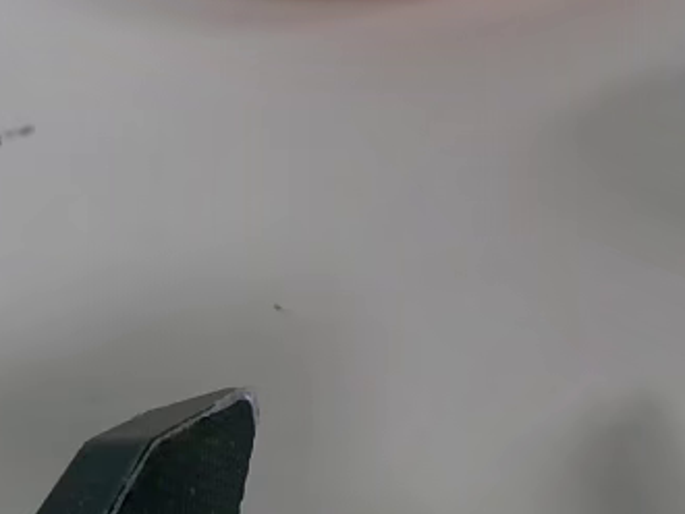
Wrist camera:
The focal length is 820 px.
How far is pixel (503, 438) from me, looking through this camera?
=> Around 13.5 cm.
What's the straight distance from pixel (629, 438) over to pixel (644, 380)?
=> Around 1.2 cm.
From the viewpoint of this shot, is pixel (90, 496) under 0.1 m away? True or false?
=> True.
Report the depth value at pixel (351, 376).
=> Around 14.6 cm.
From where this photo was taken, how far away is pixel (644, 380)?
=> Around 13.8 cm.
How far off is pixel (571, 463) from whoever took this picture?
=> Around 13.0 cm.
